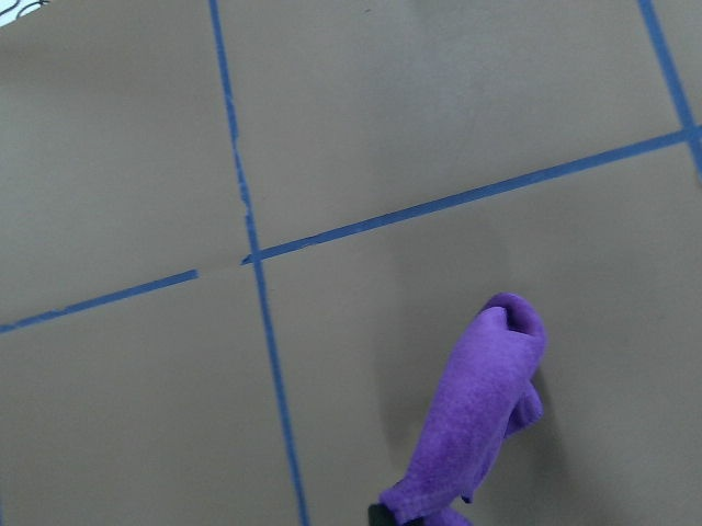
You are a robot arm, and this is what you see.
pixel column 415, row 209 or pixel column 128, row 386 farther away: Pixel column 128, row 386
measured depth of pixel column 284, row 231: 51.2 centimetres
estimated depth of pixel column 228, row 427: 51.0 centimetres
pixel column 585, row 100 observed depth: 43.4 centimetres
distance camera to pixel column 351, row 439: 46.8 centimetres
